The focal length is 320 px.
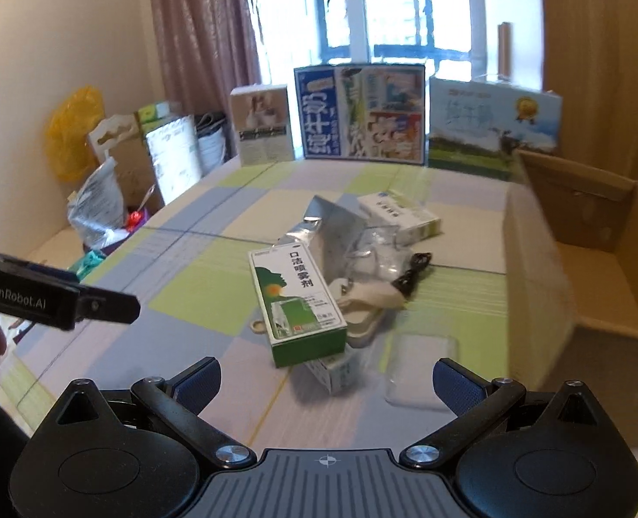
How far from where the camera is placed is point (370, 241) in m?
0.404

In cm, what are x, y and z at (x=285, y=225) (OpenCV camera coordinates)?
(-5.2, -5.2, 50.1)

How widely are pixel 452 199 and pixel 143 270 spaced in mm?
519

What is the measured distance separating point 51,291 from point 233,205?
1.597 feet

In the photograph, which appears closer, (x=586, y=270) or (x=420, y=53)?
(x=586, y=270)

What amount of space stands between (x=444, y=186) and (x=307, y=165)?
0.306 meters

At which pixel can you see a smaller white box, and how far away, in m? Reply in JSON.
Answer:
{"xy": [335, 371], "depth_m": 0.236}

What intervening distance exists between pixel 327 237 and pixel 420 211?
0.155 metres

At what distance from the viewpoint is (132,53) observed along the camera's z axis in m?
1.537

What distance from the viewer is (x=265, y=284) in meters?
0.262

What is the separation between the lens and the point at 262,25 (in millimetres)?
1375

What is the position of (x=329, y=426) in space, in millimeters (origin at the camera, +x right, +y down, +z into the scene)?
(8, 130, 229)

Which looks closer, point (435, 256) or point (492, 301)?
point (492, 301)

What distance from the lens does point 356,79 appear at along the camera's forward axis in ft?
1.938

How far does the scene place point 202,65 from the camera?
1577 mm

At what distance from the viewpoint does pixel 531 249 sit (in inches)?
9.26

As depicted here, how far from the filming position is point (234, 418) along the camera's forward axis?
0.788 ft

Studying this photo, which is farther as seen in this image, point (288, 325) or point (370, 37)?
point (370, 37)

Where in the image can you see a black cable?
(410, 272)

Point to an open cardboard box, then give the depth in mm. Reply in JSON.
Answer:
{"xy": [588, 269], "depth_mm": 339}

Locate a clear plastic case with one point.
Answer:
[419,364]
